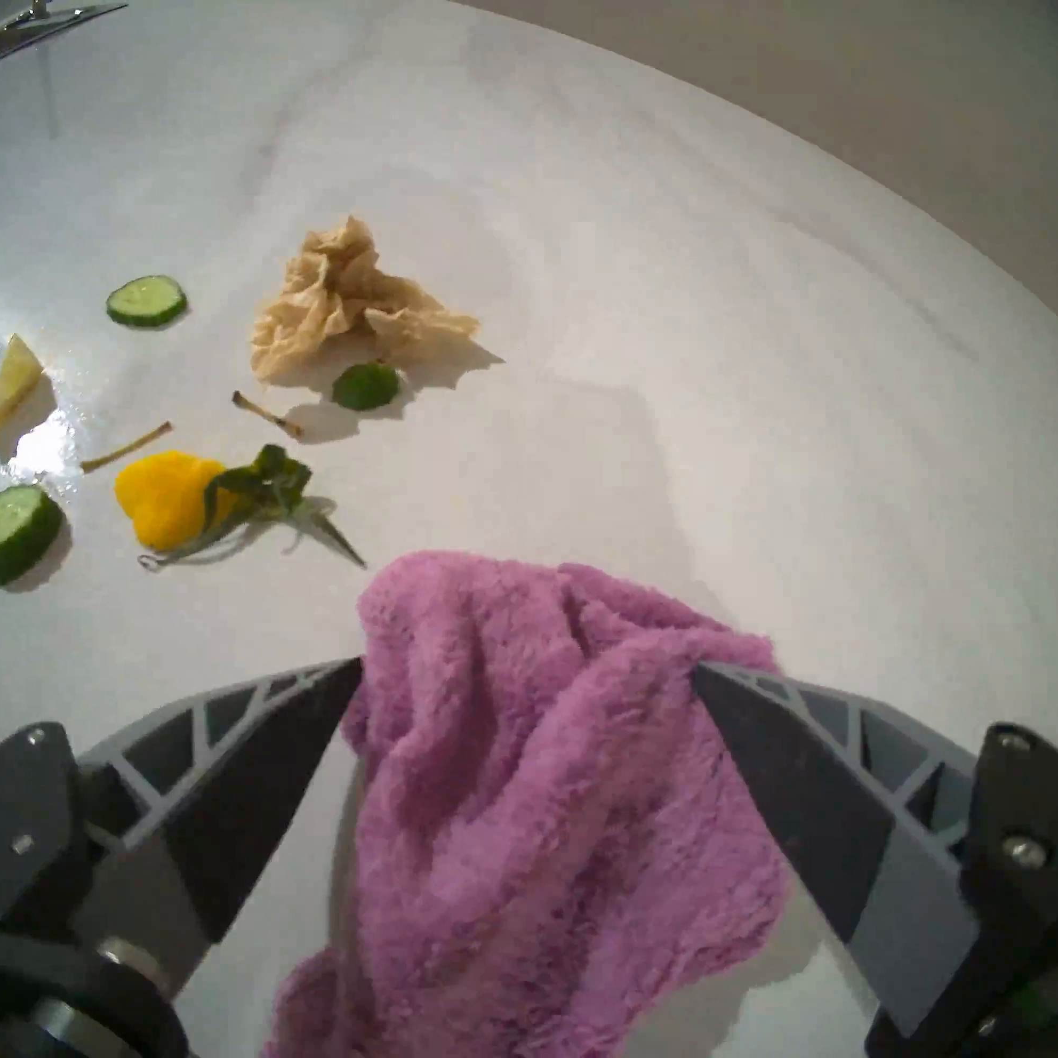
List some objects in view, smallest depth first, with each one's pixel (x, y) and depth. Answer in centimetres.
1. yellow vegetable piece: [161, 494]; 13.0 cm
2. green leaf: [243, 482]; 13.8 cm
3. green leaf: [271, 459]; 14.0 cm
4. green leafy herb: [271, 488]; 14.1 cm
5. green leaf: [290, 484]; 14.2 cm
6. green leaf: [308, 514]; 14.7 cm
7. green leafy herb: [367, 386]; 17.0 cm
8. cucumber slice: [152, 301]; 17.3 cm
9. crumpled brown paper: [335, 285]; 17.5 cm

